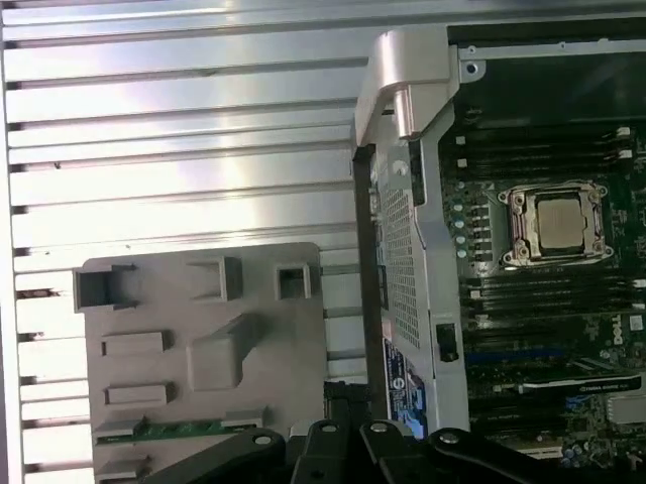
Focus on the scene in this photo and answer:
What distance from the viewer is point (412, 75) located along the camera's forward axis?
0.213 metres

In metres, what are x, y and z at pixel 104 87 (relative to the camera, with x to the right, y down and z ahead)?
(-0.207, -0.154, 0.378)

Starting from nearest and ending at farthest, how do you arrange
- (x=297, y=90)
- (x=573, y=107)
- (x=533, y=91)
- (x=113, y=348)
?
(x=533, y=91), (x=573, y=107), (x=113, y=348), (x=297, y=90)

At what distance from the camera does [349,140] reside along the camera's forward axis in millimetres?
380

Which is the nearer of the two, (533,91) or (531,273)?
(533,91)

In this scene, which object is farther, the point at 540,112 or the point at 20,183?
the point at 20,183

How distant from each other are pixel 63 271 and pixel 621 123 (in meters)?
0.535

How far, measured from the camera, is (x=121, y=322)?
1.186 feet

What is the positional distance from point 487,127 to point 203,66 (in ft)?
0.893

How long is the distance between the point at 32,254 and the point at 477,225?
41.3cm

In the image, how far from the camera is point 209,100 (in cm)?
37.9

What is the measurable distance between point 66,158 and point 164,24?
0.521 feet

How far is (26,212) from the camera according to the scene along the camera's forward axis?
1.225 feet

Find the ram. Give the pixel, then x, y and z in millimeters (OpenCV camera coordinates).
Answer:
(174, 429), at (-130, 160, 350)

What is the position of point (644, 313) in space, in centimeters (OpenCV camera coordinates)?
(29.6, 6.0, 36.1)

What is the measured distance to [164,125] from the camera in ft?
1.238

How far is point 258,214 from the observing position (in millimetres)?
376

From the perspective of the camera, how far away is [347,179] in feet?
1.243
